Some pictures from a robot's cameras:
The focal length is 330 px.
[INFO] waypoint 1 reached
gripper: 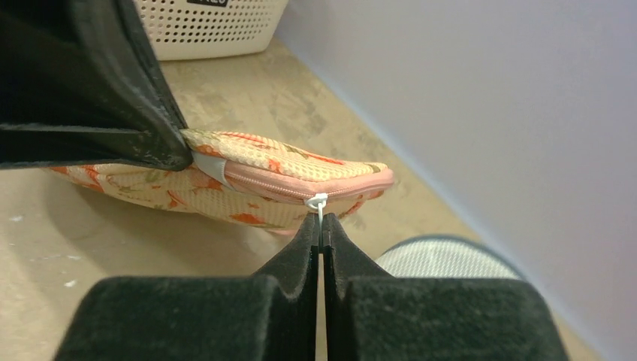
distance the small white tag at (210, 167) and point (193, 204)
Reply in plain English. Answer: The real-world distance between the small white tag at (210, 167) and point (193, 204) is approximately 0.048 meters.
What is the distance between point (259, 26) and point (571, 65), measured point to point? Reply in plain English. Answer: A straight line from point (259, 26) to point (571, 65) would be 0.435 meters long.
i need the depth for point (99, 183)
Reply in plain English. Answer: Point (99, 183) sits 0.191 meters from the camera.
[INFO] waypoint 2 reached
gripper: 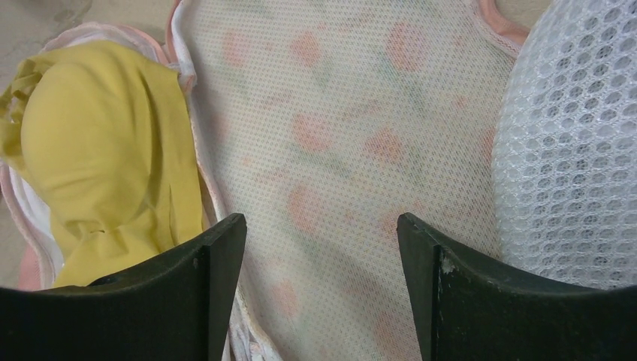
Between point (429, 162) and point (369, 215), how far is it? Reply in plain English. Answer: The straight-line distance between point (369, 215) and point (429, 162) is 0.040 meters.
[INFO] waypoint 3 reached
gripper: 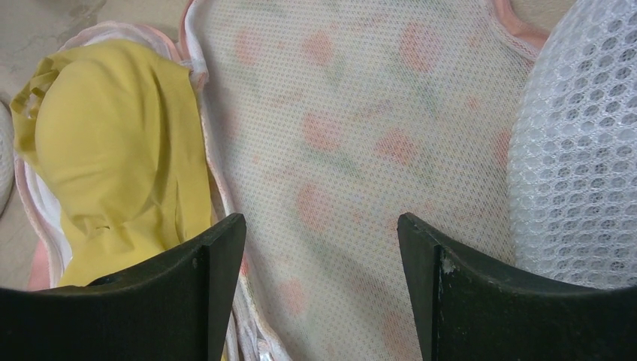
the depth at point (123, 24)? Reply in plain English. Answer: Point (123, 24) has a depth from the camera of 0.231 meters.
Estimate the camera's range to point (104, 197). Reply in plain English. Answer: The picture puts point (104, 197) at a depth of 0.189 meters.
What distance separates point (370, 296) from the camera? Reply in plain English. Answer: Point (370, 296) has a depth from the camera of 0.166 meters.
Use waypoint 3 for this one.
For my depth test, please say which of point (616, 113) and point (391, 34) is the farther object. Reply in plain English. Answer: Of point (616, 113) and point (391, 34), the one with the larger depth is point (391, 34).
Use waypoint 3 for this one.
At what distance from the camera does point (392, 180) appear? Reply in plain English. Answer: Point (392, 180) is at a depth of 0.169 meters.
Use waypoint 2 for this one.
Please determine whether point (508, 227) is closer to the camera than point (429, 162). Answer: Yes.
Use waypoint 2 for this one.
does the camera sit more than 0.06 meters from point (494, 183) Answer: Yes.
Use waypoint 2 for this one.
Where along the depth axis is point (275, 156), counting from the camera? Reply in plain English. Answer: The distance between the camera and point (275, 156) comes out to 0.194 meters.
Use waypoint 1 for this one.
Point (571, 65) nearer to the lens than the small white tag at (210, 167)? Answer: No.
